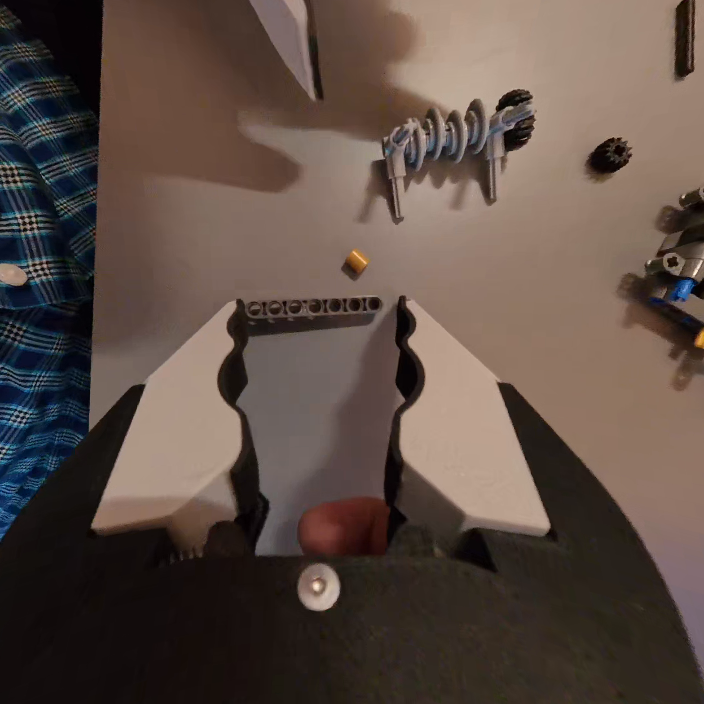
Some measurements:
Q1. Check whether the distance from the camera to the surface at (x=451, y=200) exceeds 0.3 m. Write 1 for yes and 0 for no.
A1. 0

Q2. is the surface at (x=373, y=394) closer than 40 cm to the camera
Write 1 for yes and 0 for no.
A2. 1

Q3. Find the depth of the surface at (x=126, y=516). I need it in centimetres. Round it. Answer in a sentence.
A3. The surface at (x=126, y=516) lies at roughly 6 cm from the camera.

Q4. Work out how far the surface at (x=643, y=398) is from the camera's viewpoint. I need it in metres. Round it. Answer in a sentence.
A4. Measured from the camera, the surface at (x=643, y=398) is 0.17 m away.

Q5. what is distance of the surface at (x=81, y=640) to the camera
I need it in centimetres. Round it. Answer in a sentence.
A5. Relative to the camera, the surface at (x=81, y=640) sits at a depth of 4 cm.

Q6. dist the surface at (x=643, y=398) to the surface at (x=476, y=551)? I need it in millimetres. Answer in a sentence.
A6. As the crow flies, the surface at (x=643, y=398) to the surface at (x=476, y=551) is 147 mm.

